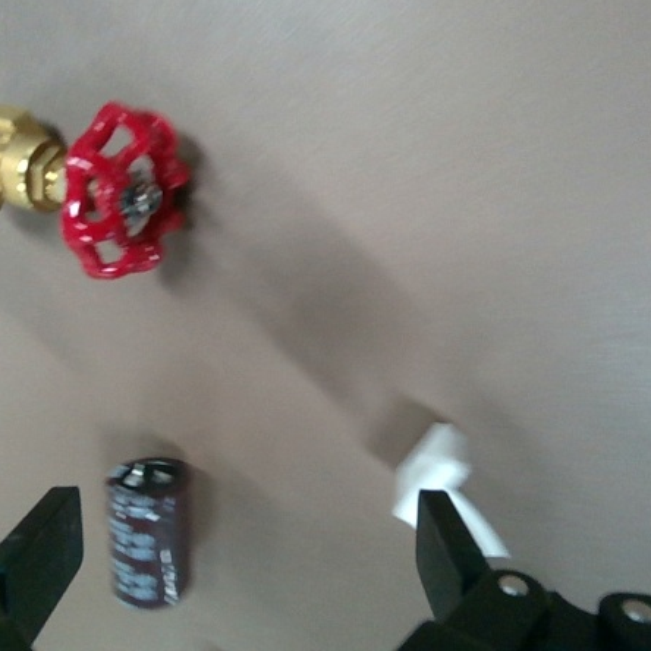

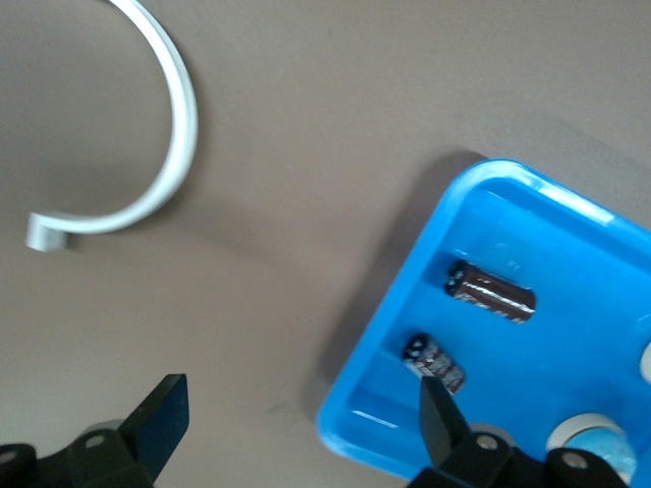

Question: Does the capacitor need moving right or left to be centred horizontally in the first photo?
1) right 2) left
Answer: 1

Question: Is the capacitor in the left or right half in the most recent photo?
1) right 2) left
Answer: 1

